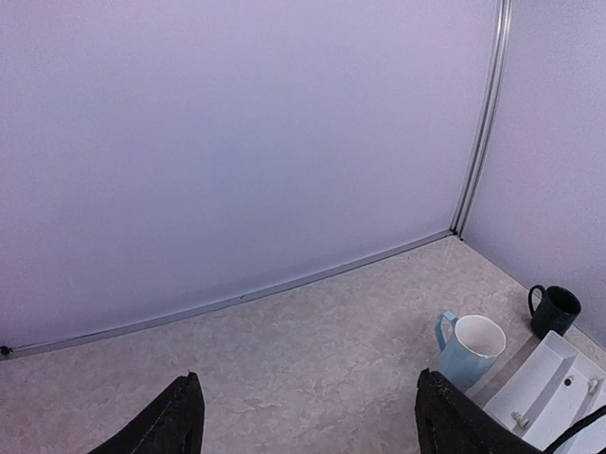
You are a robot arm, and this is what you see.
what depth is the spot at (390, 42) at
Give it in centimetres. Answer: Somewhere near 52.6 cm.
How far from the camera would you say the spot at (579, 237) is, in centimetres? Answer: Looks like 59.4 cm.
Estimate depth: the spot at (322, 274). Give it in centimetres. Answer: I'd estimate 70.8 cm.
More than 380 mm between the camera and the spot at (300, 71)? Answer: Yes.
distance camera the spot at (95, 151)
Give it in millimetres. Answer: Looks like 386 mm.
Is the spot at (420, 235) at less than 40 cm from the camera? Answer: No.
